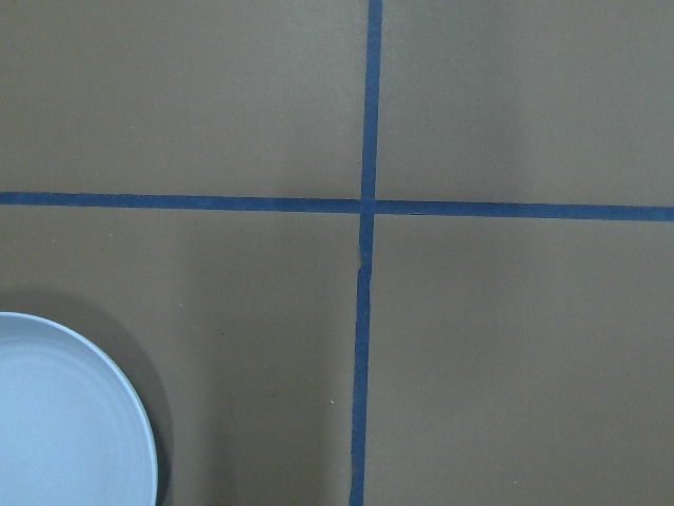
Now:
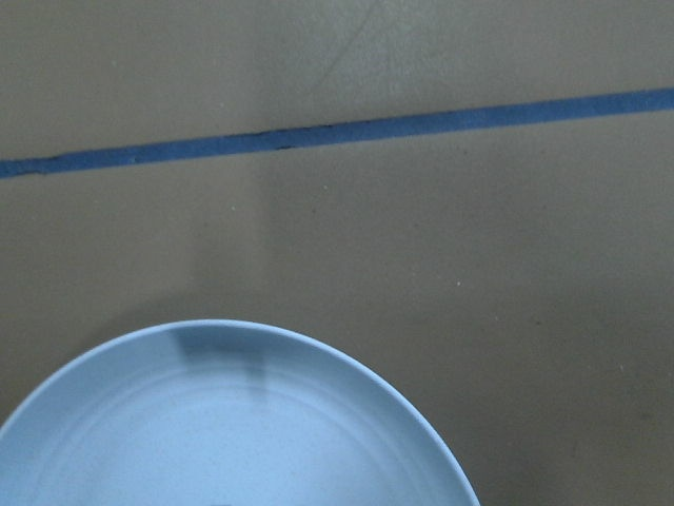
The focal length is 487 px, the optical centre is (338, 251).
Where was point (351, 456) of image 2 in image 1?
[103, 400]
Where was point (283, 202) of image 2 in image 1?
[84, 241]
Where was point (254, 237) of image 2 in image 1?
[64, 260]
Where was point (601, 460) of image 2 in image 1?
[247, 417]
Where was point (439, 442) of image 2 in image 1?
[136, 395]
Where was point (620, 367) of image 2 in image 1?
[266, 364]
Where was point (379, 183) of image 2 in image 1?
[142, 236]
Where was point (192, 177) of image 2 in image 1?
[30, 217]
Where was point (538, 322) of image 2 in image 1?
[224, 332]
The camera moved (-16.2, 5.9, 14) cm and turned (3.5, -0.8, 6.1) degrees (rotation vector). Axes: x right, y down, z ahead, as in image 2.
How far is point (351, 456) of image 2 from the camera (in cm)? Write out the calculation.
Match in image 1: (103, 400)
Lens distortion: small
Without the rotation = (103, 400) rotated by (-3.5, 0.8, -6.1) degrees = (125, 456)
Shift in x = 125 - 351 = -226 px
Pixels from centre = 125 - 338 = -213 px
Depth = (focal length * move right - pixels from centre * move ahead) / shift = (487 * (-16.2) - (-213) * 14) / (-226) = (-7889.4 - (-2982)) / (-226) = -4907.4 / (-226) = 21.7 cm
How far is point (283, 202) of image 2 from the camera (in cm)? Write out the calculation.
Match in image 1: (84, 241)
Lens distortion: small
Without the rotation = (84, 241) rotated by (-3.5, 0.8, -6.1) degrees = (94, 297)
Shift in x = 94 - 283 = -189 px
Pixels from centre = 94 - 338 = -244 px
Depth = (focal length * move right - pixels from centre * move ahead) / shift = (487 * (-16.2) - (-244) * 14) / (-189) = (-7889.4 - (-3416)) / (-189) = -4473.4 / (-189) = 23.7 cm
